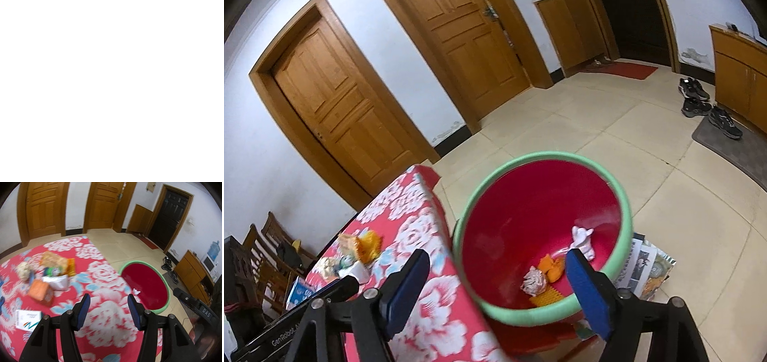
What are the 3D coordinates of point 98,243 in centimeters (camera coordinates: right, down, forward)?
(-20.7, -54.4, 144.3)

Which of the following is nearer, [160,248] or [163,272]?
[163,272]

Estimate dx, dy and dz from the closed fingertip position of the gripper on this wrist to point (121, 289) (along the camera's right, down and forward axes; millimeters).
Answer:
(31, 9, 101)

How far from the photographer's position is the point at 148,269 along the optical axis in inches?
15.24

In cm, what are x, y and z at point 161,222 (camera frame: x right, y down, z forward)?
(151.4, -150.8, 183.6)

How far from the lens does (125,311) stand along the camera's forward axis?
0.191m

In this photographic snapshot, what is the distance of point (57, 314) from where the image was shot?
5.83 inches

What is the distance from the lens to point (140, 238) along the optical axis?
85.91 inches

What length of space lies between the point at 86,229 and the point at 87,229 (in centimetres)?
26.1

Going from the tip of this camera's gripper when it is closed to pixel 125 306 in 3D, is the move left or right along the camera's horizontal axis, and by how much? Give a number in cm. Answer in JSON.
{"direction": "right", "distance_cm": 3.8}

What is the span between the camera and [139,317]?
7.1cm

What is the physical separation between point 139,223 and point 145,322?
2.566 metres

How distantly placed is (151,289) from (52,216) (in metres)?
1.907

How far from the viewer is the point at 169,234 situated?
1.745m

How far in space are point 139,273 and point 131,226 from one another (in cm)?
208.1

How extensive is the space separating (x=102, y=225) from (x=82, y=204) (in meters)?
0.880

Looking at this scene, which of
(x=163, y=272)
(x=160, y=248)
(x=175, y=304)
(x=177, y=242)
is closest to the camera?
(x=175, y=304)

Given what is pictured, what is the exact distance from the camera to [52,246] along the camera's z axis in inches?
11.51

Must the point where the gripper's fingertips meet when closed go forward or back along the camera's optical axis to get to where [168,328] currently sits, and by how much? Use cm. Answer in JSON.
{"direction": "back", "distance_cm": 8.1}

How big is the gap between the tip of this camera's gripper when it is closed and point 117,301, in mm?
85

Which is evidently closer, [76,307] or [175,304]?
[76,307]

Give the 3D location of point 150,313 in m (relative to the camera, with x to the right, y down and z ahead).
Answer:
(0.040, 0.039, 0.070)

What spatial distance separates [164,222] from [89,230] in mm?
2091

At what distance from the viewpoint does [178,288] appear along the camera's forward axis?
13.3 cm

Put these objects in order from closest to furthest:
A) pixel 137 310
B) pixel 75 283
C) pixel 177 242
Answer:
pixel 137 310 < pixel 75 283 < pixel 177 242

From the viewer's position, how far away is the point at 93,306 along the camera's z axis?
18.4 cm

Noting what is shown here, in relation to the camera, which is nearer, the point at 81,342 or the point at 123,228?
the point at 81,342
